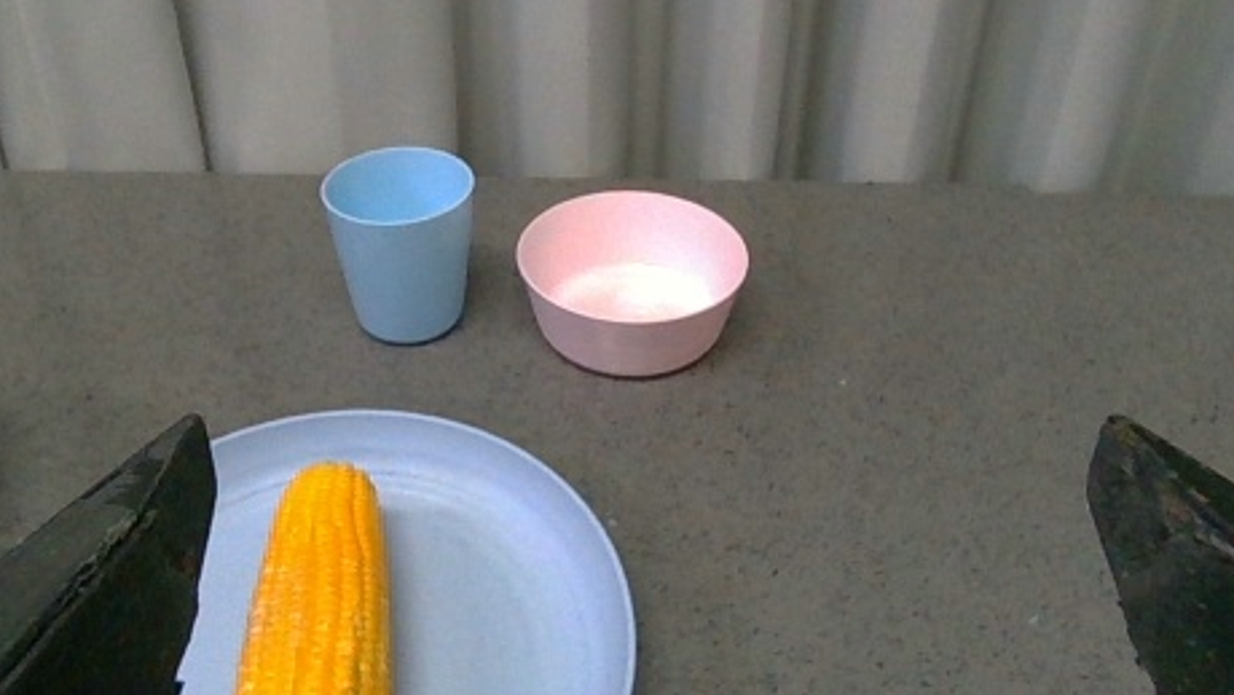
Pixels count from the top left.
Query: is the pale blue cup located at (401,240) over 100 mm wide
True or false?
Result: False
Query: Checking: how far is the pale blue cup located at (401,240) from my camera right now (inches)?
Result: ~20.4 in
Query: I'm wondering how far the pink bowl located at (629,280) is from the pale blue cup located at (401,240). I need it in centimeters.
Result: ~15.0 cm
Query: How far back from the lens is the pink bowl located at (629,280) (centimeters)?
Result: ~60.8 cm
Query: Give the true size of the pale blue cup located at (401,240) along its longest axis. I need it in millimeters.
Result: ~106 mm
